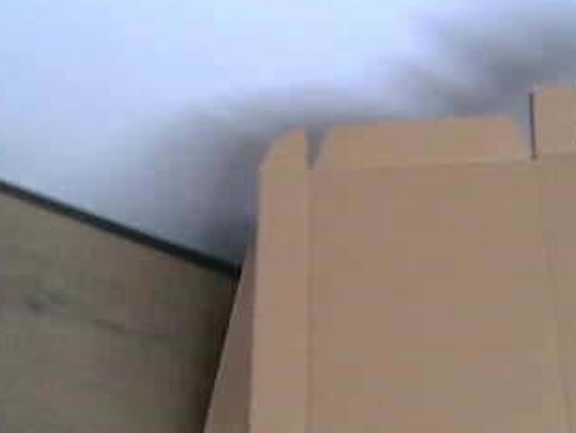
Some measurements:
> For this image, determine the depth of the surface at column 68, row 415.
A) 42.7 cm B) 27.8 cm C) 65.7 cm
A
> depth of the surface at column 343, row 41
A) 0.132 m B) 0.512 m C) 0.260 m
B
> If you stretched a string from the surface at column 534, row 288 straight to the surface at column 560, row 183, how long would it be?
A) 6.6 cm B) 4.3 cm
A
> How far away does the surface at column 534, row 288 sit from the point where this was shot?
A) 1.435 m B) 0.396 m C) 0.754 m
B
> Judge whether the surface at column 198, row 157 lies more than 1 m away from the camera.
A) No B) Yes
A
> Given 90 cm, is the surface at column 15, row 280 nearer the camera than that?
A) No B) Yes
B
